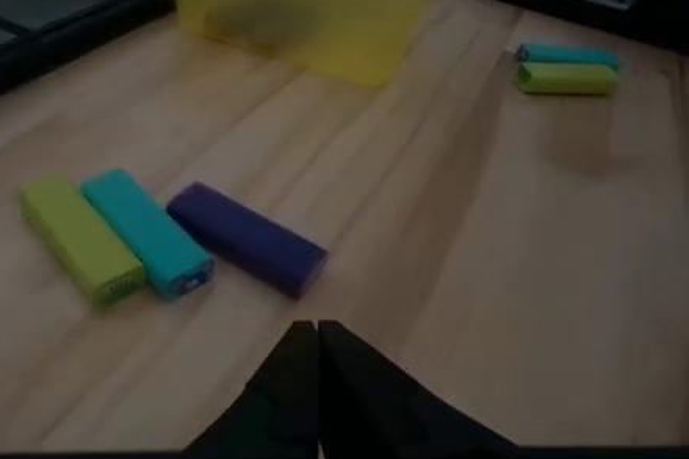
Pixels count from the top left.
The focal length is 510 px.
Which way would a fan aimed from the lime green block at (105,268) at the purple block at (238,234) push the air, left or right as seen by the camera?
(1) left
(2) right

(2)

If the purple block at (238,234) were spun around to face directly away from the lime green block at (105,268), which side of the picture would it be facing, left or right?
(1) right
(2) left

(1)

